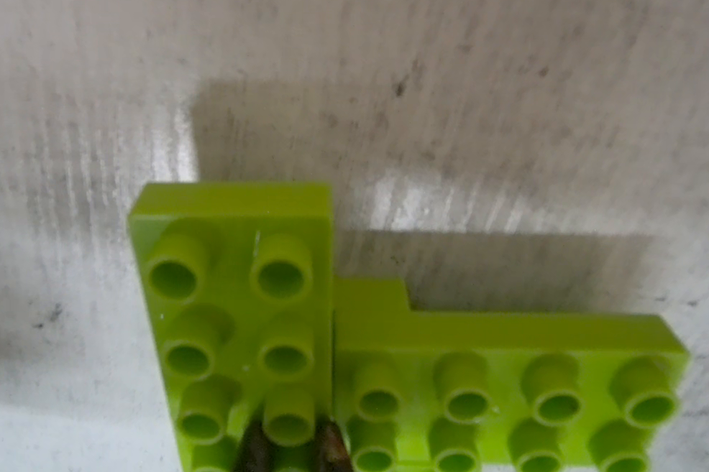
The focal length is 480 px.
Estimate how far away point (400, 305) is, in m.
0.098
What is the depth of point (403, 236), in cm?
10.3
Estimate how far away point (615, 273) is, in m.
0.106
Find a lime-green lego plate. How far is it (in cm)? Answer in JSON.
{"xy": [230, 246], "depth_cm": 7.6}
